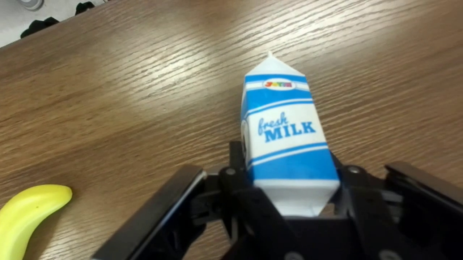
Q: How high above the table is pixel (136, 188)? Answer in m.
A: ~0.000 meters
